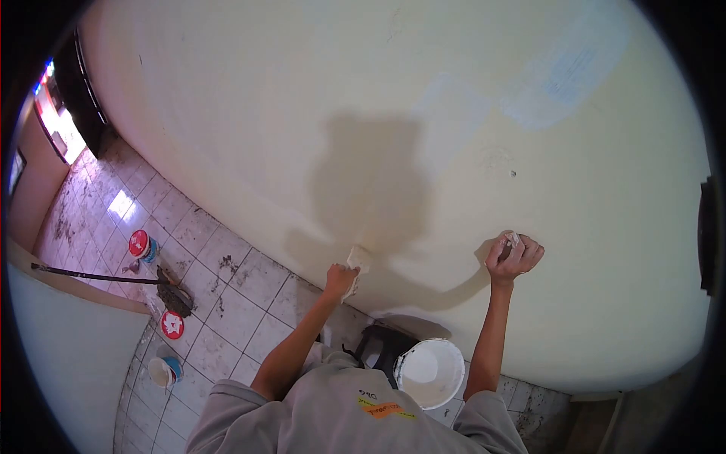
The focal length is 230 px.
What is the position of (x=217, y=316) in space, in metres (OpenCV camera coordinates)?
(-0.899, 0.496, 1.168)

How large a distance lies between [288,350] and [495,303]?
39.2cm

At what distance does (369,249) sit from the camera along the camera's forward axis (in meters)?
0.615

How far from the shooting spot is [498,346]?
35.5 centimetres

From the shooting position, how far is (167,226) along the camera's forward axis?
4.139 ft

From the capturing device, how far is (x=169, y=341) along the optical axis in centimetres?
104.1

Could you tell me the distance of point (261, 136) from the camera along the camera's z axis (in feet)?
1.329

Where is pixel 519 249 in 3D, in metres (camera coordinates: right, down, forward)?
(0.236, 0.020, 0.294)

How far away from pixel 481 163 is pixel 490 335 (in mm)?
315

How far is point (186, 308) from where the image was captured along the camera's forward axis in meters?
1.108

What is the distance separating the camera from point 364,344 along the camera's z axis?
1.196 meters

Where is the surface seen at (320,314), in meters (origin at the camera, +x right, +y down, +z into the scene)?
(-0.082, 0.152, 0.426)

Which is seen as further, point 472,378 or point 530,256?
point 472,378

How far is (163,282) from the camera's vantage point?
1.112m

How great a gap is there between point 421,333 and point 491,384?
0.947 meters

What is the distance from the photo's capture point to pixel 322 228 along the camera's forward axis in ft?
2.109

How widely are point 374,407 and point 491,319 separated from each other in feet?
0.899

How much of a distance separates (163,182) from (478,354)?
90.21 inches

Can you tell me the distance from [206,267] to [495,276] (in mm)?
1540
